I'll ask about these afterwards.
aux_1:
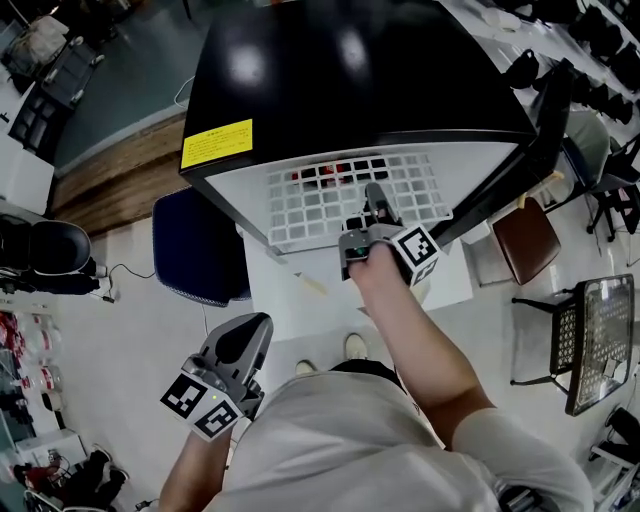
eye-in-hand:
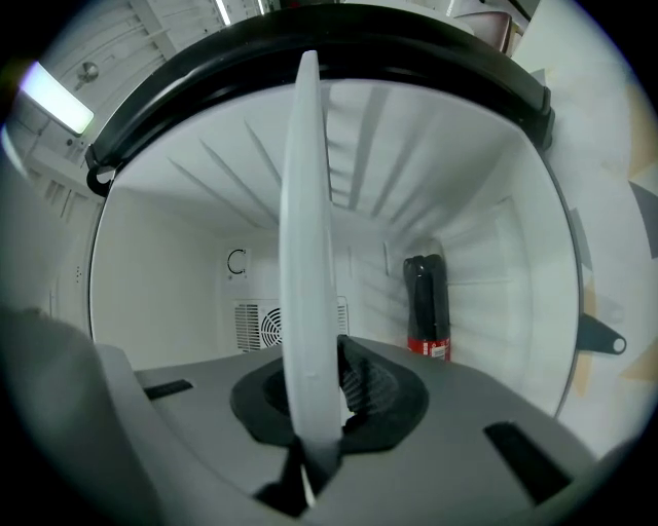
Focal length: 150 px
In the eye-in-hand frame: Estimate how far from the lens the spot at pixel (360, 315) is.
As far as I can tell, the spot at pixel (360, 315) is 22.9 cm from the camera.
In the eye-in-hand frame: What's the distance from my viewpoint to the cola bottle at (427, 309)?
The cola bottle at (427, 309) has a depth from the camera of 18.3 cm.
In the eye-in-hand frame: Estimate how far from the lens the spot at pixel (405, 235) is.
The spot at pixel (405, 235) lies at roughly 23.8 cm from the camera.
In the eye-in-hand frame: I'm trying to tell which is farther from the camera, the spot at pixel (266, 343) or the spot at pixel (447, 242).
Of the two, the spot at pixel (266, 343) and the spot at pixel (447, 242), the farther is the spot at pixel (266, 343).
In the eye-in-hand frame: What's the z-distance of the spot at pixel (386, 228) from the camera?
As far as I can tell, the spot at pixel (386, 228) is 24.1 cm from the camera.
